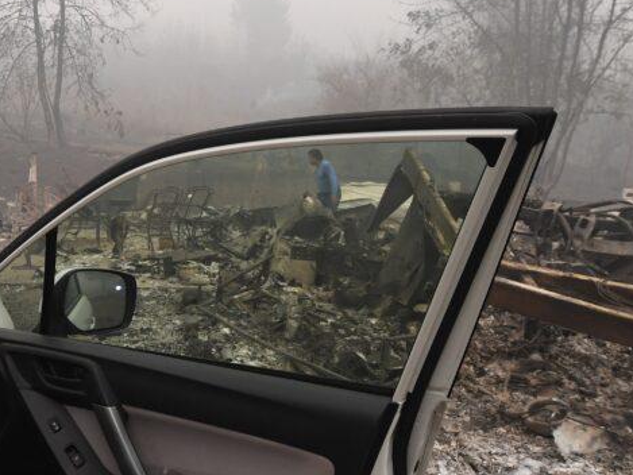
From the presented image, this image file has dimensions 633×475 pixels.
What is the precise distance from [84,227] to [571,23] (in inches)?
919

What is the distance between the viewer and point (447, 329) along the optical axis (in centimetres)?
153

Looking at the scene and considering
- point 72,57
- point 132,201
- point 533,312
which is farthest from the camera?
point 72,57

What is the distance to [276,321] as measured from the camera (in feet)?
6.11

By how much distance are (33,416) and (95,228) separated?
63cm

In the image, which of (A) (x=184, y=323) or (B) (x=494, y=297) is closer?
(A) (x=184, y=323)

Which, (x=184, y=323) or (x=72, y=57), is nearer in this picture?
(x=184, y=323)

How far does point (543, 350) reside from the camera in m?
6.38

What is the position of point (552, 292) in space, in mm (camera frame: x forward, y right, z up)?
(6231, 2026, -516)

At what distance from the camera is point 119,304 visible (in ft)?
6.13

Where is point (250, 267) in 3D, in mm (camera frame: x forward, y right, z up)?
(1906, -218, -97)

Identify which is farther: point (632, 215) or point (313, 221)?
point (632, 215)

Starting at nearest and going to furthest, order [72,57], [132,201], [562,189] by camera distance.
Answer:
1. [132,201]
2. [72,57]
3. [562,189]

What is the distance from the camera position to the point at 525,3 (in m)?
23.0

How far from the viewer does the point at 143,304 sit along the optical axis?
6.29ft

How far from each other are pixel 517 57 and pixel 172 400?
22910 millimetres

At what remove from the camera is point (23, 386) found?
71.5 inches

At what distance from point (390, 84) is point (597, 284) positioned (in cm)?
1751

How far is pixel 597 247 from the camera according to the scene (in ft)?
27.5

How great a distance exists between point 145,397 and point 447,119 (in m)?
1.15

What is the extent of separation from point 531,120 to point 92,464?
5.12 feet

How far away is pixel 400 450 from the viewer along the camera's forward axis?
5.20ft

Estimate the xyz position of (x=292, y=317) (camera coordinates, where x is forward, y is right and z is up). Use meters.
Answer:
(1.85, -0.09, -0.24)
